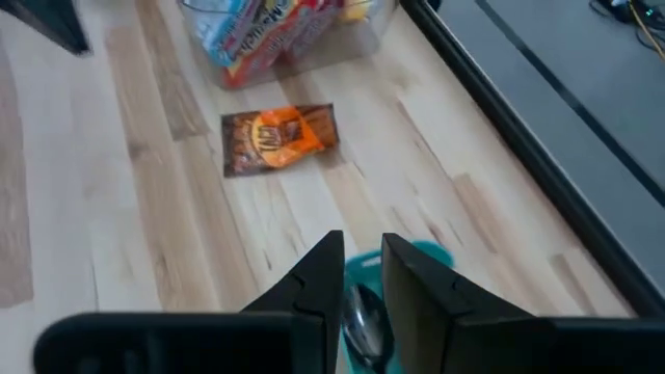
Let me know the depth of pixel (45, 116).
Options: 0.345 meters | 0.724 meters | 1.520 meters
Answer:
0.345 meters
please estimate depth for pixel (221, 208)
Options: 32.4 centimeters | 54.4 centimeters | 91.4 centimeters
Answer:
32.4 centimeters
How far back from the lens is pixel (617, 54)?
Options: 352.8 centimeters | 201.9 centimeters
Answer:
201.9 centimeters
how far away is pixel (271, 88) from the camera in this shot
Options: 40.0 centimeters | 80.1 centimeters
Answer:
40.0 centimeters
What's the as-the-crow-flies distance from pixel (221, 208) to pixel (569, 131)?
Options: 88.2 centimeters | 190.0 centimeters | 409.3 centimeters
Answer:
190.0 centimeters
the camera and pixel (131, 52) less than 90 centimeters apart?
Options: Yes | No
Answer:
Yes
